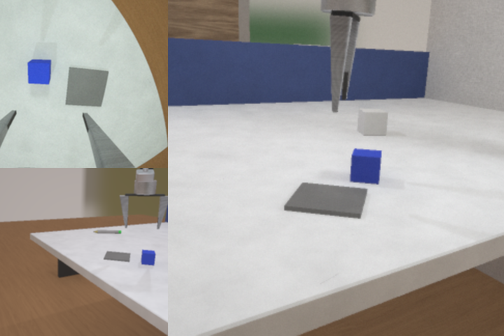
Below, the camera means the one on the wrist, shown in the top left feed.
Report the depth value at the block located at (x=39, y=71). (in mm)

roughly 214 mm

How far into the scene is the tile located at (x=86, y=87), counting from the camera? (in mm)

roughly 276 mm

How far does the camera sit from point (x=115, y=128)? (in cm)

roughly 34.1 cm

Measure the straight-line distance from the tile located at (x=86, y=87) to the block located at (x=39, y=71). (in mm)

roughly 108 mm

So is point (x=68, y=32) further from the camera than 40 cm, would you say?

no

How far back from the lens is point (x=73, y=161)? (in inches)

roughly 14.7 in

